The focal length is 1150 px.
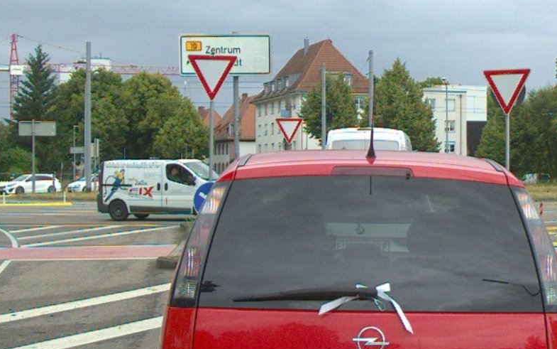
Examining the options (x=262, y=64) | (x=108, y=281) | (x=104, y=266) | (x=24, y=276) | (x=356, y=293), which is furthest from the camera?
(x=262, y=64)

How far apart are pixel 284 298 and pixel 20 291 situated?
12825mm

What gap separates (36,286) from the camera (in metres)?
16.8

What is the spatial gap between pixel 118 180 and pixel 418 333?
35428mm

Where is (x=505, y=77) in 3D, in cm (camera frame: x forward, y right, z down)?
(1898, 380, -156)

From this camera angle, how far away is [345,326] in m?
3.89

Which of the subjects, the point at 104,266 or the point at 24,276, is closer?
the point at 24,276

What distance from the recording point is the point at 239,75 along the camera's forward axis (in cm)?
2330

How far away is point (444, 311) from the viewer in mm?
3902

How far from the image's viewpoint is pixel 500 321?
390 centimetres

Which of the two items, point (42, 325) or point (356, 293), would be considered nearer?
point (356, 293)

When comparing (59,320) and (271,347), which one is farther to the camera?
(59,320)

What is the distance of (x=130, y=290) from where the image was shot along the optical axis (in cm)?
1576

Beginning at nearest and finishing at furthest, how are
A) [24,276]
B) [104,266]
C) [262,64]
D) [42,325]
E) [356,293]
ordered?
[356,293]
[42,325]
[24,276]
[104,266]
[262,64]

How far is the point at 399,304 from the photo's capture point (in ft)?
12.9

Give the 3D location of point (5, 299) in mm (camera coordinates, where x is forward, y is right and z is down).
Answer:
(15209, -3520, 1538)

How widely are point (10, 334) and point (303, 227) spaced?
25.7 ft

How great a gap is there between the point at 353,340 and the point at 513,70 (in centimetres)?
1567

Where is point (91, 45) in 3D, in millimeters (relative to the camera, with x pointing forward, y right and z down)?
(69314, -11073, -7305)

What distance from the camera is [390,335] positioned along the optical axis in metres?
3.88

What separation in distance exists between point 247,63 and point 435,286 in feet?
64.2

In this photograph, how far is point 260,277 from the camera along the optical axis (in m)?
4.02

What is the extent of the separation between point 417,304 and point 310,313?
0.37 m
